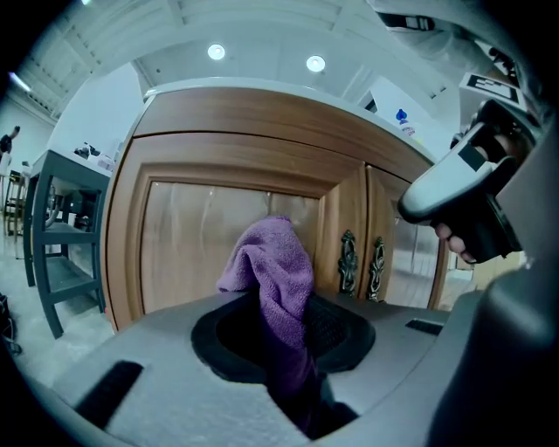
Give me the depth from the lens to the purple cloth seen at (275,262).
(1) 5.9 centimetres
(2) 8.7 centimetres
2
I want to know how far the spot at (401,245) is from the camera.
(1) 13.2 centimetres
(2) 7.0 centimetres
1
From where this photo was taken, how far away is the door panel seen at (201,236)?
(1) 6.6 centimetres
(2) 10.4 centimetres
2
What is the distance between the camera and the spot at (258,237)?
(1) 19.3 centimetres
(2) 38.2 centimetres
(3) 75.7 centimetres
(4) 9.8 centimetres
4
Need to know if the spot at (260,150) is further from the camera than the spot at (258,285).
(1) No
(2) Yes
2
